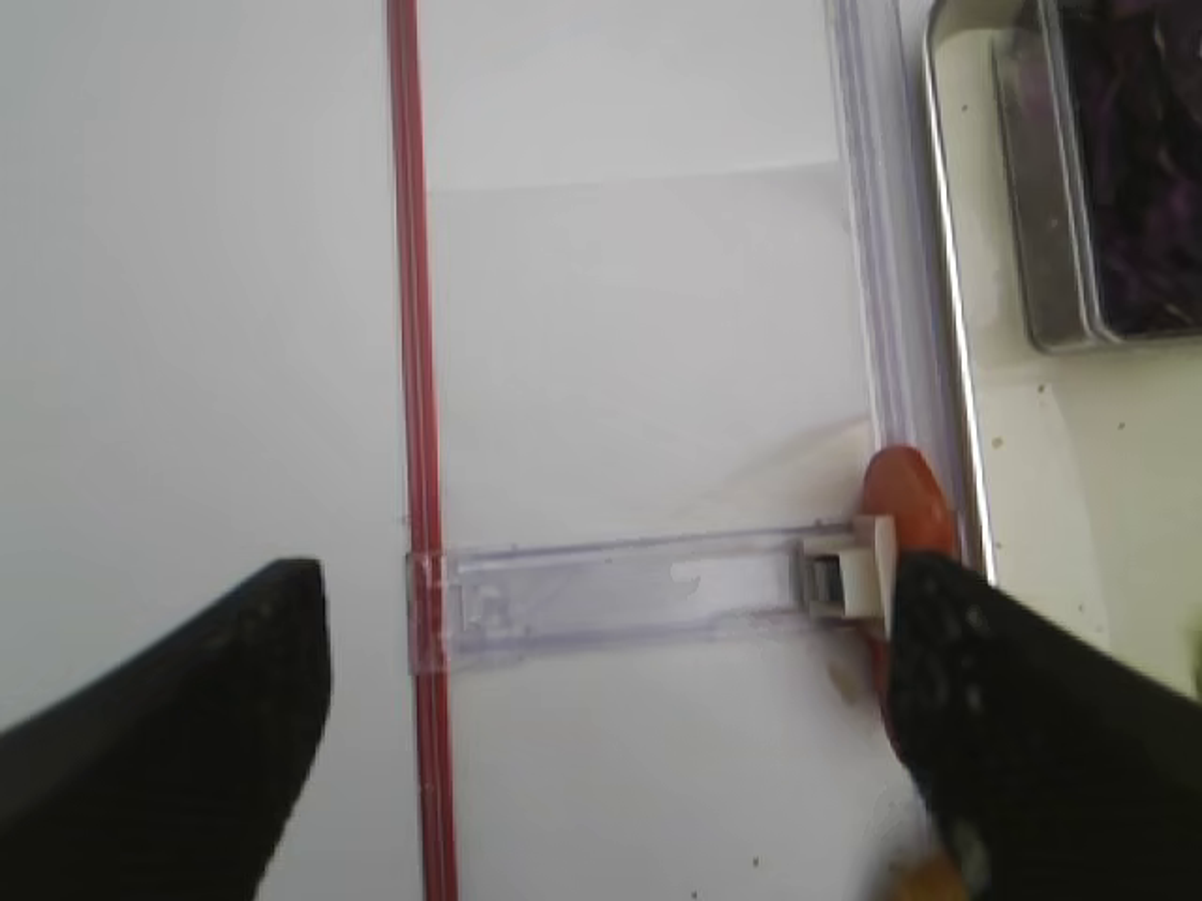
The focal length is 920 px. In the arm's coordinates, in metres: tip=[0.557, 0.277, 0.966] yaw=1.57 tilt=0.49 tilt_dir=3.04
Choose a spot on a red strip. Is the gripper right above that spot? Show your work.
Red strip: at (427, 779)
Where the gripper would land: (568, 553)
Offset right in the image ≈ -0.046 m
Offset up in the image ≈ -0.073 m
Image right, in the arm's axes = (cos(yaw), sin(yaw)) = (cos(1.57), sin(1.57)) = (0.001, 1.000)
Image up, in the arm's axes = (-sin(yaw), cos(yaw)) = (-1.000, 0.001)
Move = offset right * image right + offset up * image up = -0.046 * (0.001, 1.000) + (-0.073) * (-1.000, 0.001) = (0.073, -0.046) m
Target = tip + move = (0.557, 0.277) + (0.073, -0.046) = (0.630, 0.231) m
Length of the move = sqrt(0.073^2 + (-0.046)^2) = 0.086 m
Lined up (within 0.02 m)? 0.086 >= 0.02, so no
